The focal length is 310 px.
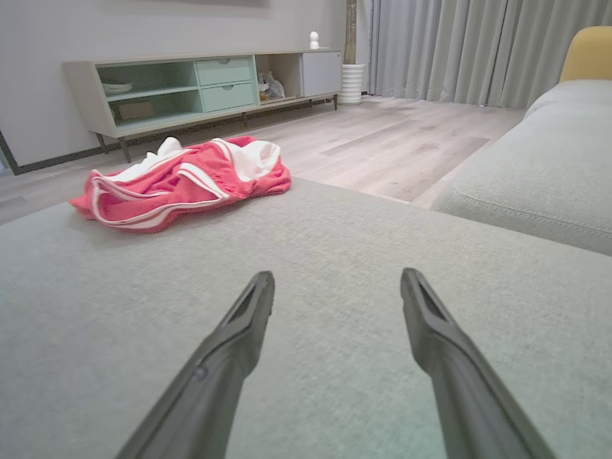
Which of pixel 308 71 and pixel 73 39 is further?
pixel 308 71

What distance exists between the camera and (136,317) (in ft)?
0.73

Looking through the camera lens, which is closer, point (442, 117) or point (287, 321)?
point (287, 321)

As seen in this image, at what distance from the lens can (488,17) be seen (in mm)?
2799

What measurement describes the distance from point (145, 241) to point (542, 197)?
0.52 metres

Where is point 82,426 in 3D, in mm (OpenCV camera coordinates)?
(-115, 101, 159)

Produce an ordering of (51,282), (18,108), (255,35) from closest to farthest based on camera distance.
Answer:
(51,282)
(18,108)
(255,35)

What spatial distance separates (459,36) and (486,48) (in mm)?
293

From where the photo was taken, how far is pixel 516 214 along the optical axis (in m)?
0.43

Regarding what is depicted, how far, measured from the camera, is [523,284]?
21.7 centimetres

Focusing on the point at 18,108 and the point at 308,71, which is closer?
the point at 18,108

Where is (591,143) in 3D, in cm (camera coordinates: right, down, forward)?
(56.2, -17.2, 57.6)

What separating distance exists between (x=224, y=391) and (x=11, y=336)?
0.25 meters

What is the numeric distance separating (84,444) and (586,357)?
0.27 metres

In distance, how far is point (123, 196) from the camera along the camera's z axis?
35.1 centimetres

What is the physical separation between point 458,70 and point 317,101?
143.7 centimetres

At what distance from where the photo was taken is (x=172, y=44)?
2.19 metres

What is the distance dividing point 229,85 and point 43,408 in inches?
88.75

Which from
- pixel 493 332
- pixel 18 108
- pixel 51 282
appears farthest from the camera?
pixel 18 108

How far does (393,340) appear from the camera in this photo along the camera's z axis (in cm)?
17.9

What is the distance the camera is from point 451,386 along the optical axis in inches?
2.53

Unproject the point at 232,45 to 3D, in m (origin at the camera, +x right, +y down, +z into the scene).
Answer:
(-0.538, -1.357, 2.473)

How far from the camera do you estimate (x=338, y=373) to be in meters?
0.16
